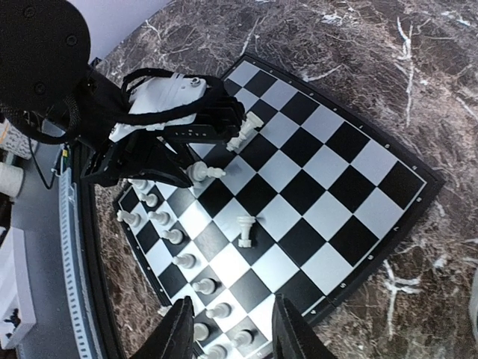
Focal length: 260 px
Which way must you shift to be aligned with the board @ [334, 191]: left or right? right
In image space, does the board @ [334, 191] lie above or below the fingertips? above
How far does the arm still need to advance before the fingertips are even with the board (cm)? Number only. 12.4
